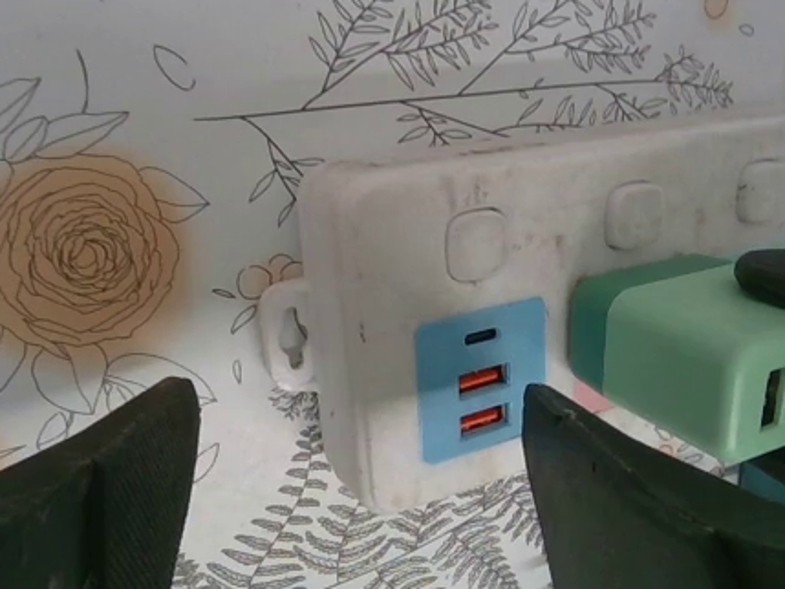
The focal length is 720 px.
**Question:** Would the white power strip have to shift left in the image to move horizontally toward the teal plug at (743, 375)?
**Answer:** no

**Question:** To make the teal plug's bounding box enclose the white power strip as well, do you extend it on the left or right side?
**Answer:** left

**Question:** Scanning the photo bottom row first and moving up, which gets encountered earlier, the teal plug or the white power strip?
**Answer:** the teal plug

